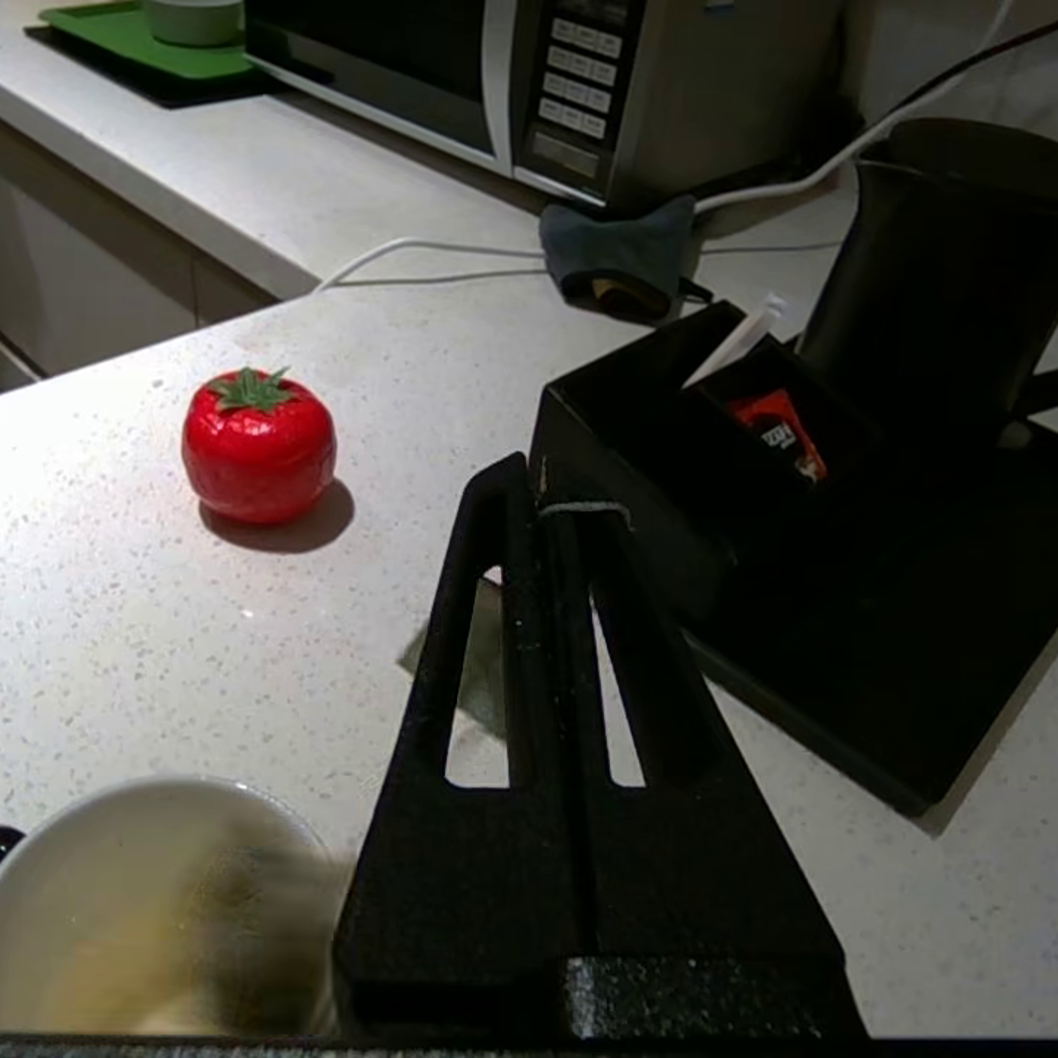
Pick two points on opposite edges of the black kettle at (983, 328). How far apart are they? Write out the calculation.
Real size: about 16.5 cm
Edges: (949, 439), (1044, 139)
Apparent size = sqrt((1044 - 949)^2 + (439 - 139)^2) = 315 px
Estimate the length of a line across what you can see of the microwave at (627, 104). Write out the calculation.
Real size: about 46.2 cm
Edges: (332, 104), (810, 104)
Apparent size = 810 - 332 = 478 px
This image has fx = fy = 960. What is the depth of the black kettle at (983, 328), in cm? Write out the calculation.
Depth = focal length * real size / apparent size = 960 * 16.5 / 315 = 50.3 cm
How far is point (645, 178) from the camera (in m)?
0.789
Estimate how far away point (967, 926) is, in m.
0.373
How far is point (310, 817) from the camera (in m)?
0.375
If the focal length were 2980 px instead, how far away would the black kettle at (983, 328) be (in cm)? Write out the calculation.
Depth = focal length * real size / apparent size = 2980 * 16.5 / 315 = 156.1 cm
